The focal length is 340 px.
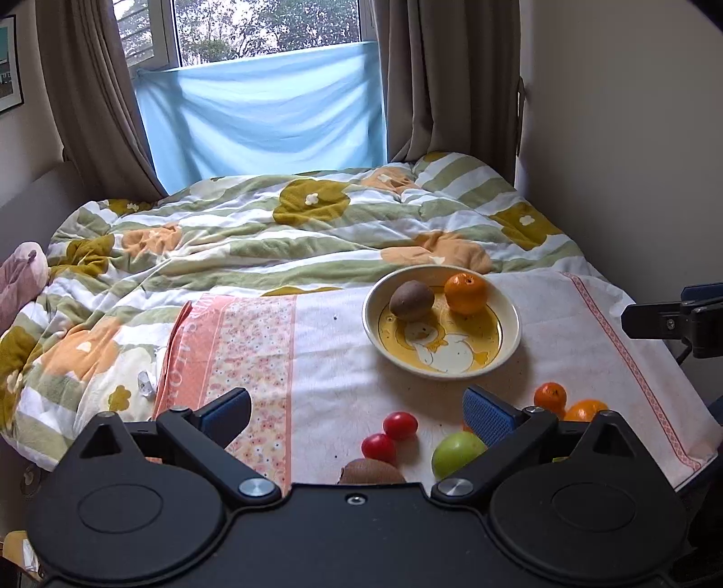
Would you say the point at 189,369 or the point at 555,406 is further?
the point at 189,369

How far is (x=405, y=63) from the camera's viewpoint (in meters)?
1.003

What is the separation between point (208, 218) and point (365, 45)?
999mm

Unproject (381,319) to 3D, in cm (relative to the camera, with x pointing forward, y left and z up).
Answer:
(43.0, -3.2, -0.7)

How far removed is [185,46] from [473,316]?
64.54 inches

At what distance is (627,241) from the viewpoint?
2.553 feet

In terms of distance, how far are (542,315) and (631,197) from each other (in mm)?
729

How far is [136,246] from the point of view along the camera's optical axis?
929mm

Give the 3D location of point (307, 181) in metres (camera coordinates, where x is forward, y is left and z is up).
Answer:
(1.086, 0.169, 0.452)

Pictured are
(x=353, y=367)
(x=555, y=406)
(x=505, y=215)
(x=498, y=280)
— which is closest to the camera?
(x=555, y=406)

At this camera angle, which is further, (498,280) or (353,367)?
(498,280)

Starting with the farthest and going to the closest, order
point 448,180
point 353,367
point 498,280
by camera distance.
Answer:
point 448,180
point 498,280
point 353,367

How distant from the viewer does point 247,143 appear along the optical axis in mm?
1373

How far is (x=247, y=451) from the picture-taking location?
31.3 centimetres

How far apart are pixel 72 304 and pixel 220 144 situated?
3.342 ft

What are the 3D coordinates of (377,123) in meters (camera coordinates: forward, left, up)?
(1.389, -0.096, 0.884)

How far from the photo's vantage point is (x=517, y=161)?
1318 millimetres

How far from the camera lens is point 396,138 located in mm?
1276

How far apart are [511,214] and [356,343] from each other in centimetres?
82.4

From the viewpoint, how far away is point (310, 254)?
884mm

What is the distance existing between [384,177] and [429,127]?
0.949ft

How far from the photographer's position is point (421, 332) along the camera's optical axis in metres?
0.414

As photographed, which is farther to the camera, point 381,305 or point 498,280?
point 498,280
